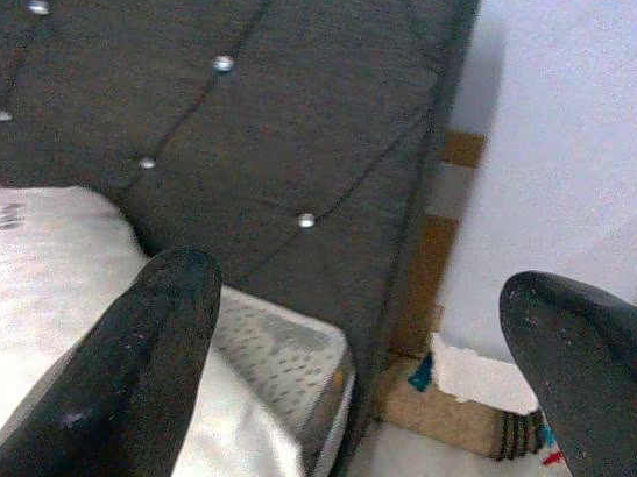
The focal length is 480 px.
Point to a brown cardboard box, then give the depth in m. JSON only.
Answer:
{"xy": [450, 412], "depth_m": 0.977}

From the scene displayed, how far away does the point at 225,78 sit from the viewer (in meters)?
0.603

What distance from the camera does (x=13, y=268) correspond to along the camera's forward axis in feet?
1.538

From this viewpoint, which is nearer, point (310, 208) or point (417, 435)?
point (310, 208)

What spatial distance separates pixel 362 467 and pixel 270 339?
0.439m

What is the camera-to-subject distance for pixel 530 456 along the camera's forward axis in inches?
38.61

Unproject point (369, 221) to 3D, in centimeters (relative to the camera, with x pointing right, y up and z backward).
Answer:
(6.6, 2.1, -61.0)

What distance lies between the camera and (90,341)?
67mm

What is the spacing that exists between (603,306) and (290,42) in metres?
0.543

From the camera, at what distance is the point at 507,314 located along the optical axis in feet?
0.330

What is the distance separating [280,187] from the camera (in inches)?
25.12

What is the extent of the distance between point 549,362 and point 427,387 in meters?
1.005

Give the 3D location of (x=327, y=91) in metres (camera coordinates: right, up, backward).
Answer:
(0.011, 0.173, -0.562)

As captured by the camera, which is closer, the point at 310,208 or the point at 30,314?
the point at 30,314

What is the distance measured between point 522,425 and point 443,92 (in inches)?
30.50

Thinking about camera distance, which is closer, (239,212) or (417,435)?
(239,212)

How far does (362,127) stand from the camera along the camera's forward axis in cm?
56.3

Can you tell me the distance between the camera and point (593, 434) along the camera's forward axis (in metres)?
0.071
